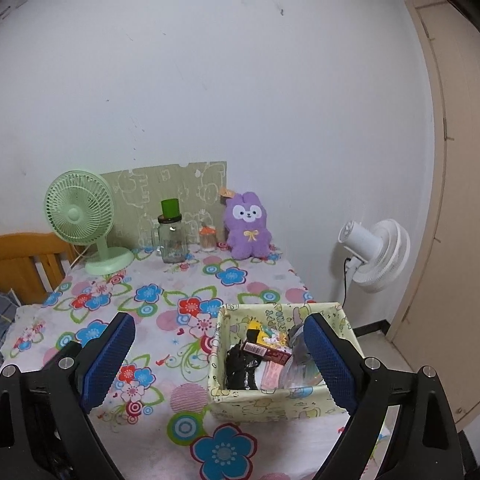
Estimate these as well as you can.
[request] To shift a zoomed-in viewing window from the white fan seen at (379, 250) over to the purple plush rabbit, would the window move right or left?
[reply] left
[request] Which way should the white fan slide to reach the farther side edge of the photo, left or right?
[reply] left
